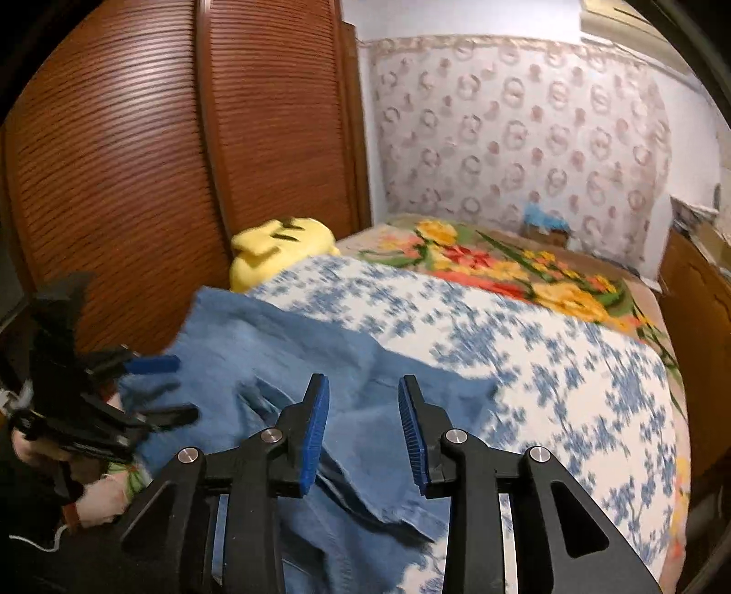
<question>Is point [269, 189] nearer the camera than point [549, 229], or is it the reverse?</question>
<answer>Point [269, 189]</answer>
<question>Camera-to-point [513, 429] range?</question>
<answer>~0.28 m</answer>
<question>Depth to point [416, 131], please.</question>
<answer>~1.76 m</answer>
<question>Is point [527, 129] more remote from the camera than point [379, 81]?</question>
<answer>No</answer>
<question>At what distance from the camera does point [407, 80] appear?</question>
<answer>~1.55 m</answer>
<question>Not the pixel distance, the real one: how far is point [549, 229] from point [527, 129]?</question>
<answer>~0.68 m</answer>
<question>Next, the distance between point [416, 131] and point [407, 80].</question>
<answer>~0.41 m</answer>
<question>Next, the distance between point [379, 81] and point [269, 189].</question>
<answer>~1.60 m</answer>
